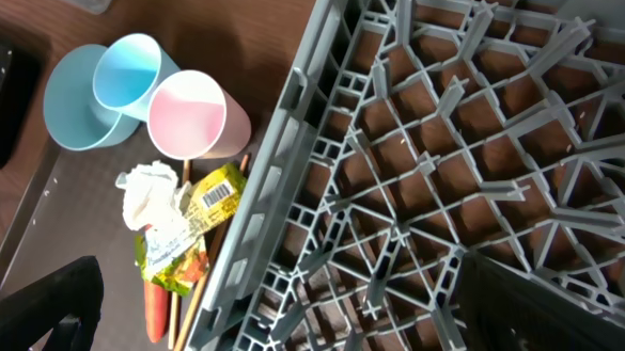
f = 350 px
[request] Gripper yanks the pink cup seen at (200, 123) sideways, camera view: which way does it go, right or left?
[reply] right
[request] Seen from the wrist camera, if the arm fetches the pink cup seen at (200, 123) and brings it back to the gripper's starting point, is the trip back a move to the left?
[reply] no
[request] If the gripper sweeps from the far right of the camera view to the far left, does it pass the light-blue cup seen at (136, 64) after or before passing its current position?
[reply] after
